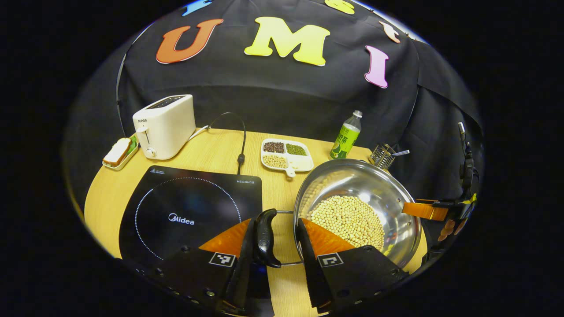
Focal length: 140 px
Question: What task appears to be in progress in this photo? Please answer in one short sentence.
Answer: A gripper appears to be handling a metal pan of pale beans in a cooking setup.

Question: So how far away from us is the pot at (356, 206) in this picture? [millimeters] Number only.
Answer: 213

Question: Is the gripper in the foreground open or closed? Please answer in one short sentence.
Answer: The gripper is open, with a visible gap between its two fingers.

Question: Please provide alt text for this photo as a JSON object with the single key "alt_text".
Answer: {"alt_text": "Wide-angle view of a wooden table with a black cooktop, a white toaster, a divided dish, a green bottle and a metal pan of pale beans, with gripper fingers in the foreground."}

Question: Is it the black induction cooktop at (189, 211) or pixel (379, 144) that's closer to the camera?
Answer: black induction cooktop at (189, 211)

